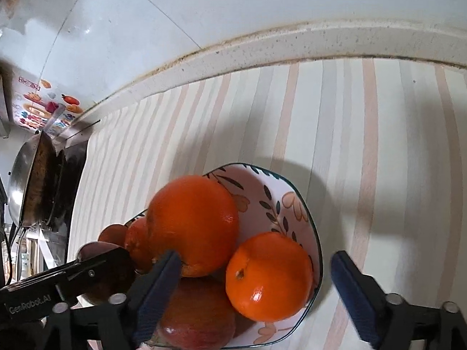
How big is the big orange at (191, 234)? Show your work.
True size ~ 7.1 cm
Edges: (187, 175), (194, 277)
Apparent size = sqrt((194 - 187)**2 + (277 - 175)**2) = 102 px
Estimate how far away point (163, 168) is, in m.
0.280
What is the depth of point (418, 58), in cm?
15.5
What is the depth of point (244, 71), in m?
0.257
